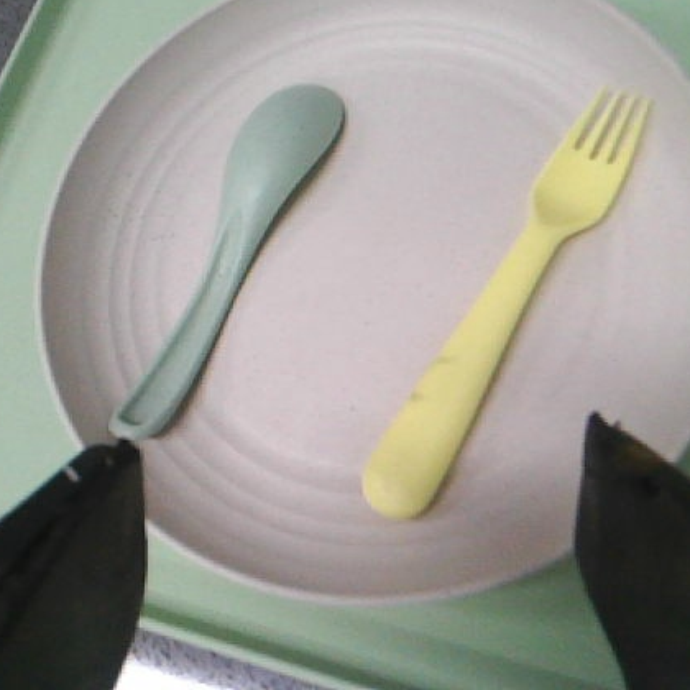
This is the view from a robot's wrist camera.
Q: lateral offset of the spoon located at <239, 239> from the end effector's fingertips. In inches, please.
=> Laterally, the spoon located at <239, 239> lies away from the gripper tips by 1.6 inches left.
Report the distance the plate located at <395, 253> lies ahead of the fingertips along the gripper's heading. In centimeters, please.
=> The forward distance from the fingertips along the approach axis to the plate located at <395, 253> is 16.9 centimeters.
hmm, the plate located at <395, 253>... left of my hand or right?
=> Measured against the claw, the plate located at <395, 253> lies right.
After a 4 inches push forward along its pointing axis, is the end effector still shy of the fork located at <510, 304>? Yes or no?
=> yes
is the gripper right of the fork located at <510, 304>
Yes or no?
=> no
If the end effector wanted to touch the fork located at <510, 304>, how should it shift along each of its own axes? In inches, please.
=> Using the gripper's own axes, the move from the fingertips to the fork located at <510, 304> is 2.0 inches right, 1.1 inches down and 5.6 inches forward.
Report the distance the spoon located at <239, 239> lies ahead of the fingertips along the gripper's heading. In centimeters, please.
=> The remaining forward travel before the fingers are even with the spoon located at <239, 239> is 17.4 centimeters.
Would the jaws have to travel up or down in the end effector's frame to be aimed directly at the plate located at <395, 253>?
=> To aim directly at the plate located at <395, 253>, the end effector must shift, in its own frame, down.
